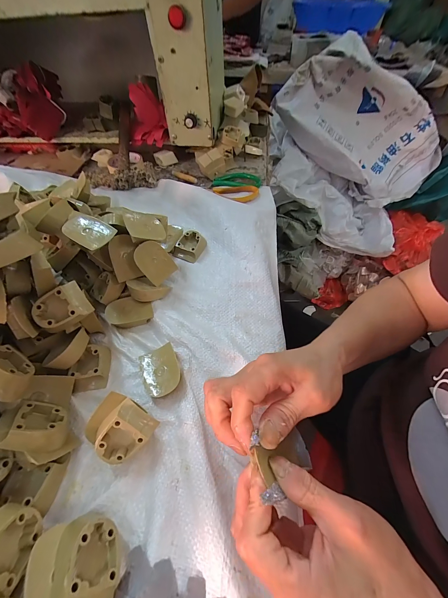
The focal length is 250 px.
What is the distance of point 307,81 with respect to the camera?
89.4 cm

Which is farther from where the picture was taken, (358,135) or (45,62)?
(358,135)

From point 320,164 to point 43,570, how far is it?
1239 millimetres

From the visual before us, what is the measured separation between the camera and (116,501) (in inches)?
8.61

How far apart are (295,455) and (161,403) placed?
13.9cm

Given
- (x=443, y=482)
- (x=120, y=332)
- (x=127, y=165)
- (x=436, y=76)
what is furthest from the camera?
(x=436, y=76)

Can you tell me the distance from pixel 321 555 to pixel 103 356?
0.852 ft

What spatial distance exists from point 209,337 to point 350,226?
3.202 feet

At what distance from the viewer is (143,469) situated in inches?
9.15

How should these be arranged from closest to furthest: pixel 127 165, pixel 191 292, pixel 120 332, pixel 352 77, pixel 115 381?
1. pixel 115 381
2. pixel 120 332
3. pixel 191 292
4. pixel 127 165
5. pixel 352 77

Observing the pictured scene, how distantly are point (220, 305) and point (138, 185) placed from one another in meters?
0.375

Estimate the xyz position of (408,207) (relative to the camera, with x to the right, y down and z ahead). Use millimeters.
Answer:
(810, -402, 1089)

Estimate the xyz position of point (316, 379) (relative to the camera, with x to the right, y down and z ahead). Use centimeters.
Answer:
(7.0, 6.1, 18.9)

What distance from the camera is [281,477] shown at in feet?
0.527

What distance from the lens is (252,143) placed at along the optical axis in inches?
25.73

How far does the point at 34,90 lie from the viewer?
57.0cm

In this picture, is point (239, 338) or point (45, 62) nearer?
point (239, 338)

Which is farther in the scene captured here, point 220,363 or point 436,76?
point 436,76

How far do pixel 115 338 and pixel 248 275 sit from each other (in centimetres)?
20.1

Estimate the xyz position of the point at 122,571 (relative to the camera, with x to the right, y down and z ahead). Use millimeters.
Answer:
(-79, 212, 194)

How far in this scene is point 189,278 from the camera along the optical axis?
1.234 ft

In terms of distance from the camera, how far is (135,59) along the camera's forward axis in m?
0.806

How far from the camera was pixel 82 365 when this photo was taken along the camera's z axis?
291 mm
